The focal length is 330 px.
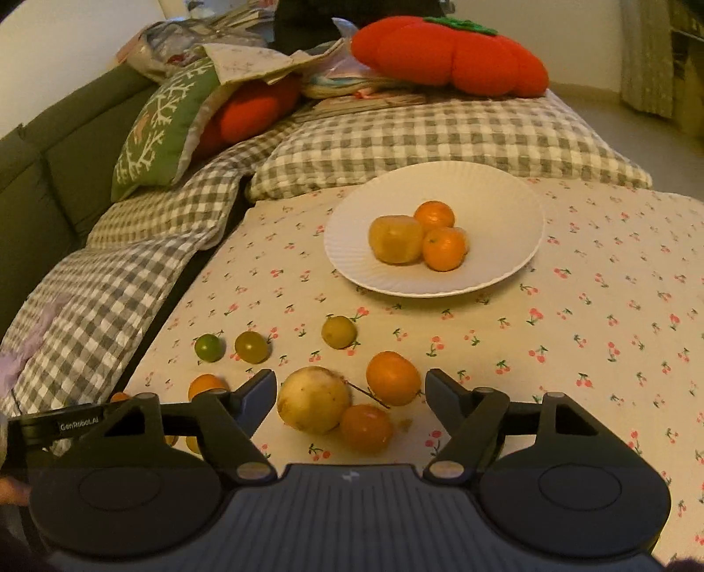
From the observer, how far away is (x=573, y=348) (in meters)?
0.21

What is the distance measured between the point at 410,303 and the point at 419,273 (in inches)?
1.11

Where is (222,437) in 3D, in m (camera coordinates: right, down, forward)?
(-0.030, 0.033, 0.068)

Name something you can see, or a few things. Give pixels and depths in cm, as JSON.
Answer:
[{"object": "white plate", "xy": [497, 207], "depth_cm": 30.0}, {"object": "pale round fruit", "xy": [313, 399], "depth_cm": 21.2}]

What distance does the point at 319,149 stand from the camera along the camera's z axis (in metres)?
0.44

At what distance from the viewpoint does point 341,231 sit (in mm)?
324

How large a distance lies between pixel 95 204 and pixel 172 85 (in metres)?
0.40

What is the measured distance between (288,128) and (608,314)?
662mm

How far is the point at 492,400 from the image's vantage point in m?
0.08

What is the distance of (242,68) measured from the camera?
0.49 m

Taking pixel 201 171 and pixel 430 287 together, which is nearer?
pixel 430 287

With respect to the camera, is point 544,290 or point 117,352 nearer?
point 544,290

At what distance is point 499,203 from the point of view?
299mm

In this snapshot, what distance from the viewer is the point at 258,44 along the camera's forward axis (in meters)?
0.79

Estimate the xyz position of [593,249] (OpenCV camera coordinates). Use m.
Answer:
(0.251, -0.051, 0.265)

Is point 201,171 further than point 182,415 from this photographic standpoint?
Yes

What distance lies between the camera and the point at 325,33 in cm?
86.6

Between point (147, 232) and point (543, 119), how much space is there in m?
0.68
